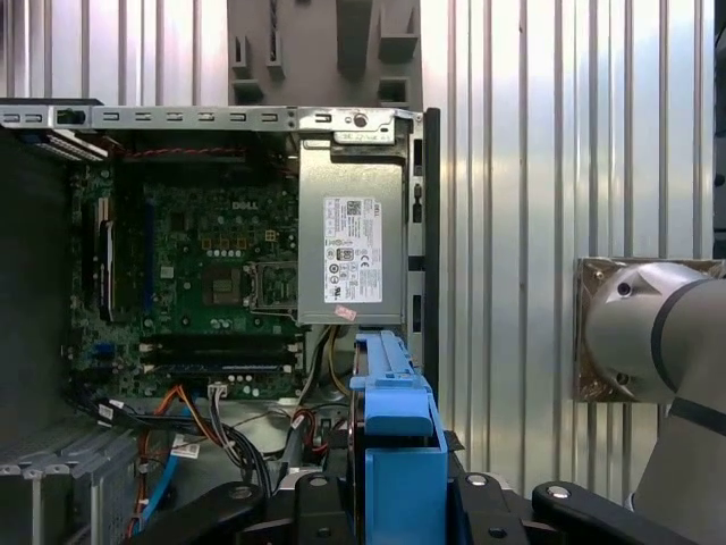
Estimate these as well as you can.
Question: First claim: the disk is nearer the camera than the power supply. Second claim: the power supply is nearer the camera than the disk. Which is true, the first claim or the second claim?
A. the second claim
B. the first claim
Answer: B.

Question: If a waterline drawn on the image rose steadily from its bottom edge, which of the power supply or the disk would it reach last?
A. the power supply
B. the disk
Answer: A.

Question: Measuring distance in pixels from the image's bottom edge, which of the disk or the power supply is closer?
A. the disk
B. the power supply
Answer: A.

